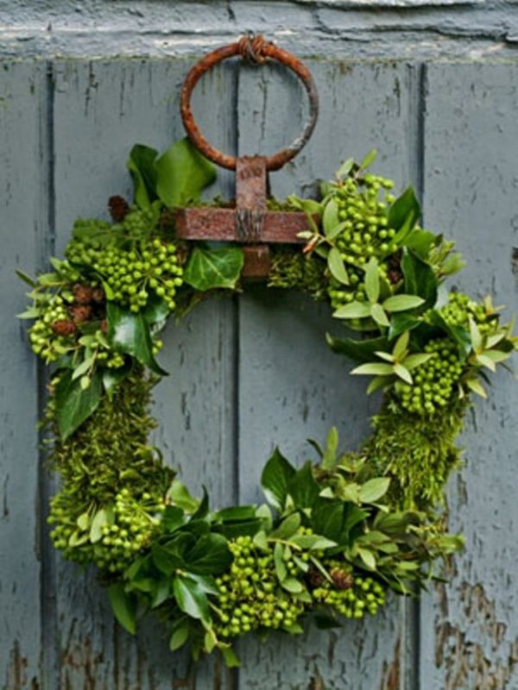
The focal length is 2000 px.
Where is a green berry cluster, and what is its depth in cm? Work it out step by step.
Location: (362, 232)
Endpoints: (350, 301), (372, 175)
Apparent size = √((372 − 350)² + (301 − 175)²) = 128 px
True size ≈ 10.0 cm
Distance = focal length × true size / apparent size = 2000 × 10.0 / 128 = 156.2 cm
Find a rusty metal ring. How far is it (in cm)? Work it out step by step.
Location: (257, 57)
Endpoints: (181, 116), (312, 79)
Apparent size = √((312 − 181)² + (116 − 79)²) = 136 px
True size ≈ 10.8 cm
Distance = focal length × true size / apparent size = 2000 × 10.8 / 136 = 158.8 cm
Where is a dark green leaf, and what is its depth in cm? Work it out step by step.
Location: (76, 402)
Endpoints: (61, 437), (96, 369)
Apparent size = √((96 − 61)² + (437 − 369)²) = 76 px
True size ≈ 6.0 cm
Distance = focal length × true size / apparent size = 2000 × 6.0 / 76 = 157.9 cm
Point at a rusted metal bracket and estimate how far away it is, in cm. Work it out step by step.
Location: (247, 171)
Endpoints: (243, 276), (250, 36)
Apparent size = √((250 − 243)² + (276 − 36)²) = 240 px
True size ≈ 18.9 cm
Distance = focal length × true size / apparent size = 2000 × 18.9 / 240 = 157.5 cm
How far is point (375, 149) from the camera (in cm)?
163.1
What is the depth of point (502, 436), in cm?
164.9
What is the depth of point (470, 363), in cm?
157.4
